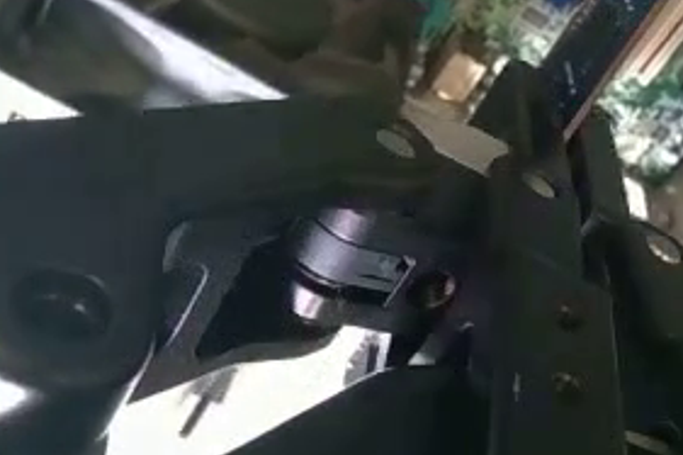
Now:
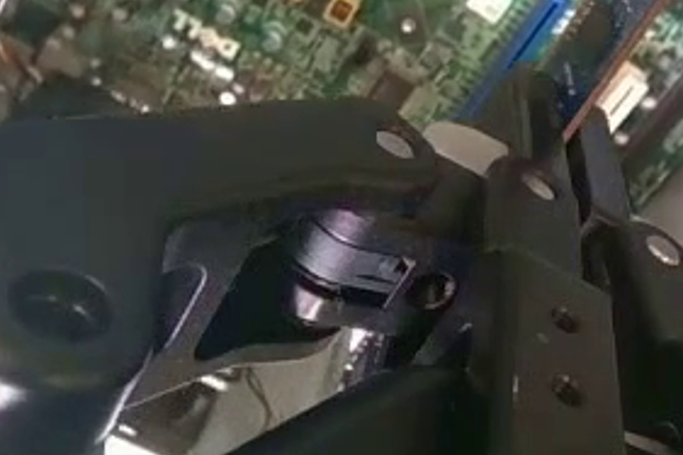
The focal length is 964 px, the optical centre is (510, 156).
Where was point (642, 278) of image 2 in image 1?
on the gripper
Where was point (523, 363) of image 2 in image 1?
on the gripper
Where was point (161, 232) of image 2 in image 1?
on the gripper
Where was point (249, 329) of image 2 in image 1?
on the gripper
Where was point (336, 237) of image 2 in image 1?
moved
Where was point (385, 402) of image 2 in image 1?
on the gripper
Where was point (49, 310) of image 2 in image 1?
on the gripper
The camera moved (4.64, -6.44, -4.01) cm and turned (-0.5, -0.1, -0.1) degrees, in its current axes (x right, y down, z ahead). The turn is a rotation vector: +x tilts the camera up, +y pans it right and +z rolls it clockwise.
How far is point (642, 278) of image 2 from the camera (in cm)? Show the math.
In image 1: it moves with the camera, so can't triangulate
Depth ≈ 11.5 cm
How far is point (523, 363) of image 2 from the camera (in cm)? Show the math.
In image 1: it moves with the camera, so can't triangulate
Depth ≈ 8.2 cm
